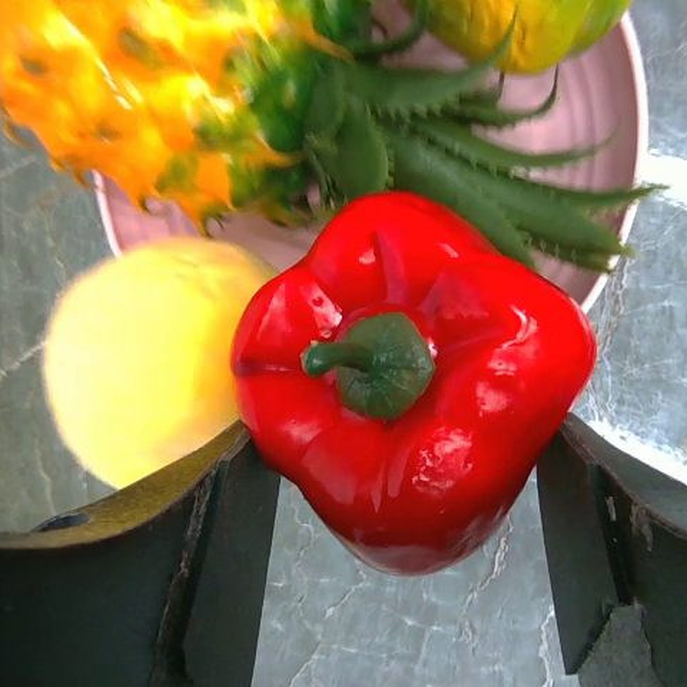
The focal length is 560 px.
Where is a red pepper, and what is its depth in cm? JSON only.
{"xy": [408, 365], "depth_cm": 10.4}
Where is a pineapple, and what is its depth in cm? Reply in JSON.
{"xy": [218, 108], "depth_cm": 12.5}
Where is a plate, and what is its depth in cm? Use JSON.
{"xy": [603, 82], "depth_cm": 18.4}
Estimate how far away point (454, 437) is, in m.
0.100
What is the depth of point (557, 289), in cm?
10.7
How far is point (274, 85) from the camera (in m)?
0.130
